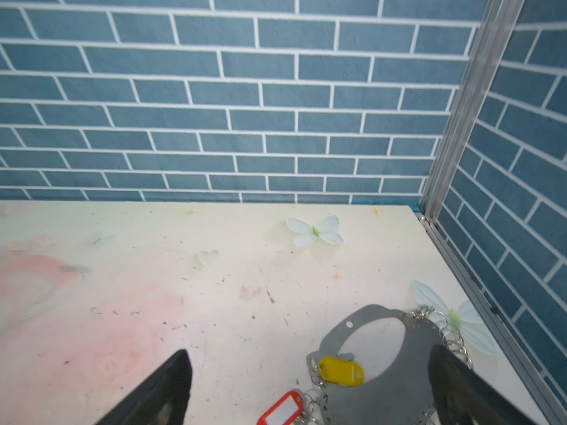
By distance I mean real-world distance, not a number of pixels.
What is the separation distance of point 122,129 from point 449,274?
623mm

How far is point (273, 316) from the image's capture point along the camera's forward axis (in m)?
0.308

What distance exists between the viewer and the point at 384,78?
40.5 centimetres

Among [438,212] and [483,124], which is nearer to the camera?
[483,124]

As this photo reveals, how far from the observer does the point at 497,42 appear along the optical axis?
0.344m

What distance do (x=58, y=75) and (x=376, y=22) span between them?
20.64 inches

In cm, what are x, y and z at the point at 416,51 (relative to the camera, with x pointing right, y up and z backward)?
(21.9, 24.5, -38.0)

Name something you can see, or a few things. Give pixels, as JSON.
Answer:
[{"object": "yellow key tag", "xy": [341, 371]}]

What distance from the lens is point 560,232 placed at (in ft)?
0.843

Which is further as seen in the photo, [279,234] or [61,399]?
[279,234]

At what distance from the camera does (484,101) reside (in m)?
0.382

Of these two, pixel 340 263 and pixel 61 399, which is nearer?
pixel 61 399

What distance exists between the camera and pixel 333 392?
23.5 cm

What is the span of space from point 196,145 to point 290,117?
0.631 ft

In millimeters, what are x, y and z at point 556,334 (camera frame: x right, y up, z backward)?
(332, -137, -253)

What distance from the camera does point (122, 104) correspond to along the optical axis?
464 millimetres

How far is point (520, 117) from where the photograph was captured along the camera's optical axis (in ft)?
1.038

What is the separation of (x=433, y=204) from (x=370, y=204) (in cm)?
13.9
